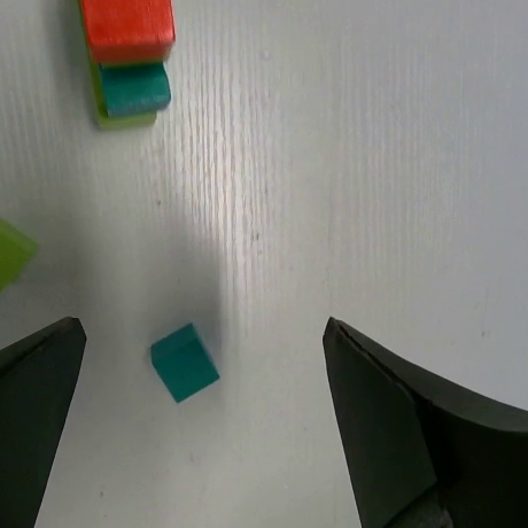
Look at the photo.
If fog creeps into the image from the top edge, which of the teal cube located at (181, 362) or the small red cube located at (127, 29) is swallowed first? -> the small red cube
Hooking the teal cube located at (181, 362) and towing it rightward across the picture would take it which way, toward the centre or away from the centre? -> toward the centre
